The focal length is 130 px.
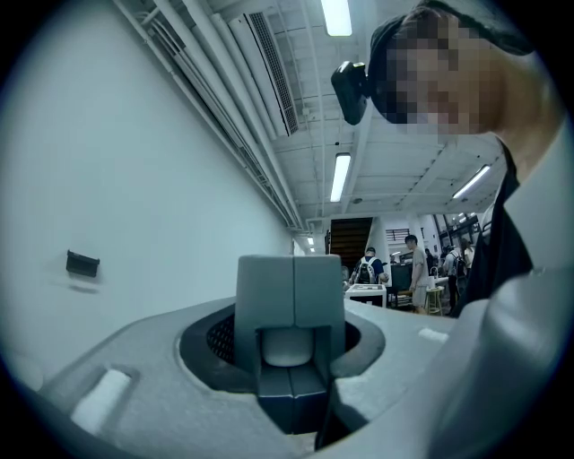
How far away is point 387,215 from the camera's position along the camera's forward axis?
10.452 ft

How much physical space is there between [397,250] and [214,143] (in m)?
5.764

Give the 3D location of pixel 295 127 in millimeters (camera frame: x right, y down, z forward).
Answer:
(150, -1142, 1367)

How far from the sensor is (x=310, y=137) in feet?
5.470

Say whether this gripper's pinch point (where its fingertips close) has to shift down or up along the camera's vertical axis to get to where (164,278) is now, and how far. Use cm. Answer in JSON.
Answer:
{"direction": "down", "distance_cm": 30.9}

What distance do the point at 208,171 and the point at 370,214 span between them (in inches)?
149.55

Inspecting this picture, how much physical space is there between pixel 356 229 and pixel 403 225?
5.731 ft

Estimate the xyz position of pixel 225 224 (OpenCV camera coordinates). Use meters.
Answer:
(-0.640, -0.016, 1.457)

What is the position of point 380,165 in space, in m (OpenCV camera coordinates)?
(1.721, -1.067, 1.960)

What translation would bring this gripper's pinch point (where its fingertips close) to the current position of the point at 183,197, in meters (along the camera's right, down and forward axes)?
(-0.806, -0.282, 0.830)

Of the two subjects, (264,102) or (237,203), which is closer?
(264,102)

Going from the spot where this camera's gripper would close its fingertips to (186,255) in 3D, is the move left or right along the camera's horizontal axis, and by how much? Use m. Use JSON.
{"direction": "left", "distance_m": 0.773}

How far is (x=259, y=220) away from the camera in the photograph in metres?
2.337

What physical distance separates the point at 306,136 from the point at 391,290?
3125mm

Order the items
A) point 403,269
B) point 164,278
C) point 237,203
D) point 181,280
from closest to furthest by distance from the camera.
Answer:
1. point 164,278
2. point 181,280
3. point 237,203
4. point 403,269

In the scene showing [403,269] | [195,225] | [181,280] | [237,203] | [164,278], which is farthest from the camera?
[403,269]

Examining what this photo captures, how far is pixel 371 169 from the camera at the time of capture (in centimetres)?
209.1

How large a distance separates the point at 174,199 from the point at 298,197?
2618mm

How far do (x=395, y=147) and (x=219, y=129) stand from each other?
2493 mm

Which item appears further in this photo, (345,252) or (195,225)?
(345,252)

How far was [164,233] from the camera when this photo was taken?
772mm

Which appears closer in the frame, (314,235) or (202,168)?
(202,168)

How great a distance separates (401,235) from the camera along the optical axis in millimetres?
3628

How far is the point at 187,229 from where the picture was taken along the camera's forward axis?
976mm

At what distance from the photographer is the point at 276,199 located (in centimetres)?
281.7

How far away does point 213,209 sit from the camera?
1274 millimetres

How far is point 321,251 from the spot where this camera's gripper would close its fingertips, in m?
4.757
